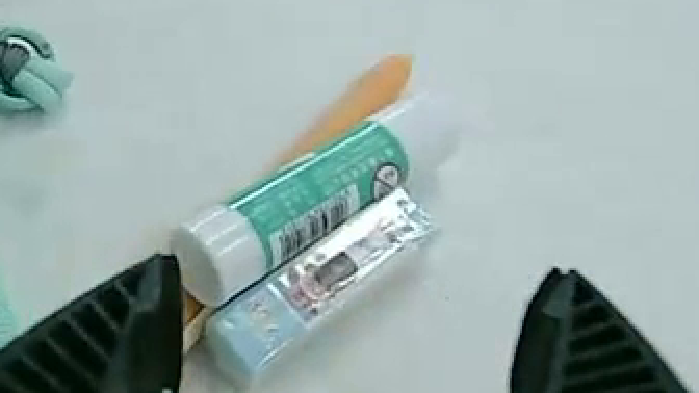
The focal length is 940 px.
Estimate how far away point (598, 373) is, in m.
0.109
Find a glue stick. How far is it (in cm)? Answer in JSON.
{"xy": [225, 248], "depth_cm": 20.1}
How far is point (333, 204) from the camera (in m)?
0.217
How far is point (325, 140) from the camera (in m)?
0.251
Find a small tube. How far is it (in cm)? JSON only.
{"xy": [292, 304], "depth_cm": 20.3}
